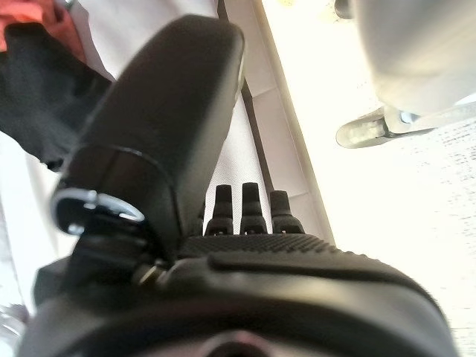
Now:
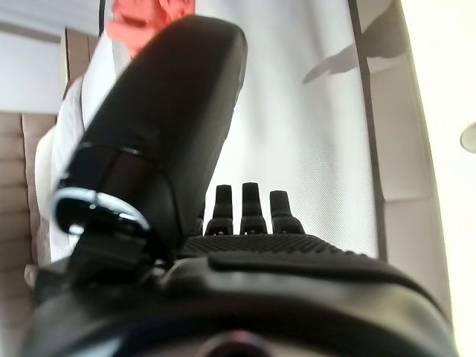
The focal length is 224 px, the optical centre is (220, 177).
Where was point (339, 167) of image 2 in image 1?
[232, 182]
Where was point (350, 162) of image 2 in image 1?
[241, 176]
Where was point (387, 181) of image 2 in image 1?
[275, 187]
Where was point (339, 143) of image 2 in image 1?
[230, 162]
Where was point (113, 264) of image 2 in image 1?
on the gripper
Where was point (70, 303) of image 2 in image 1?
on the gripper
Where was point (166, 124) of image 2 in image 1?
on the gripper
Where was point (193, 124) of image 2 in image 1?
on the gripper
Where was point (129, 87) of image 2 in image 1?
on the gripper
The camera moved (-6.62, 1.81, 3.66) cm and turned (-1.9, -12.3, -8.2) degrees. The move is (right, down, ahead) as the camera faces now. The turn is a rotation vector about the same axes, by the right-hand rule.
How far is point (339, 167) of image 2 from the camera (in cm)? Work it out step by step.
Same point in image 1: (232, 182)
Lens distortion: small
Without the rotation = (232, 182) rotated by (1.9, 12.3, 8.2) degrees = (281, 180)
Parallax in x = 281 - 339 = -58 px
Pixels from centre = 281 - 220 = 61 px
Depth = (focal length * move right - pixels from centre * move ahead) / parallax = (224 * (-6.62) - 61 * 3.66) / (-58) = (-1482.88 - 223.26) / (-58) = -1706.14 / (-58) = 29.4 cm
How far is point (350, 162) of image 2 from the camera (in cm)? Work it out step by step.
Same point in image 1: (241, 176)
Lens distortion: small
Without the rotation = (241, 176) rotated by (1.9, 12.3, 8.2) degrees = (292, 175)
Parallax in x = 292 - 350 = -58 px
Pixels from centre = 292 - 220 = 72 px
Depth = (focal length * move right - pixels from centre * move ahead) / parallax = (224 * (-6.62) - 72 * 3.66) / (-58) = (-1482.88 - 263.52) / (-58) = -1746.4 / (-58) = 30.1 cm
